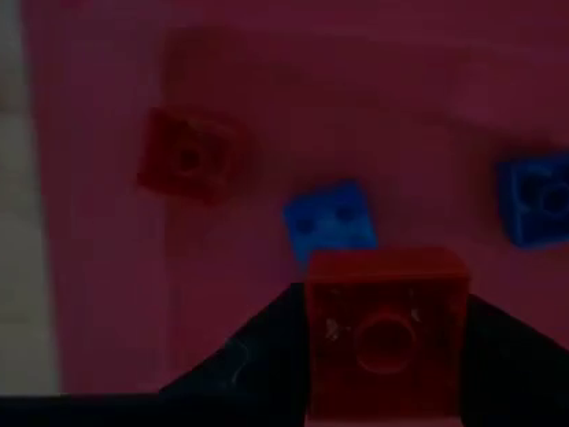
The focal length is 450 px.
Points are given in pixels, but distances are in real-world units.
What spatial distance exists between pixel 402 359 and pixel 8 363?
22.3 centimetres

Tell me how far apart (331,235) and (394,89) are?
63 millimetres

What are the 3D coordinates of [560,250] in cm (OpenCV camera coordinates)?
(12.1, 1.6, 18.1)

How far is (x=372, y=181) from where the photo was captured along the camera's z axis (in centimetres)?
18.5

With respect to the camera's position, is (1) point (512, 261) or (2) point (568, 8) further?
(1) point (512, 261)

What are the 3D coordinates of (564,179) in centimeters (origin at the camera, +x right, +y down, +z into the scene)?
(10.9, -1.3, 16.1)

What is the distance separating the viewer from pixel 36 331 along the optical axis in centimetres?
22.7

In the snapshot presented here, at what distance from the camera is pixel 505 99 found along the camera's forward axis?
0.17 meters

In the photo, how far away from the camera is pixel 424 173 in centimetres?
18.1

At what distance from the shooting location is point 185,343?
0.718 ft

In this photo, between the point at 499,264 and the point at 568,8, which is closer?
the point at 568,8

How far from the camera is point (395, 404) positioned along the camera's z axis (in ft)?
0.28

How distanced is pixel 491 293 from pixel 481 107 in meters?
0.08

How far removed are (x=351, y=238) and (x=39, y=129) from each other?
137 mm

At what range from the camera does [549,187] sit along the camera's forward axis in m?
0.16

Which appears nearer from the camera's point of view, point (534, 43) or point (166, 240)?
point (534, 43)

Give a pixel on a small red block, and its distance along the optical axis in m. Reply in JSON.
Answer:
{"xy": [388, 328], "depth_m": 0.082}

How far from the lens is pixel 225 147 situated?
0.17 meters
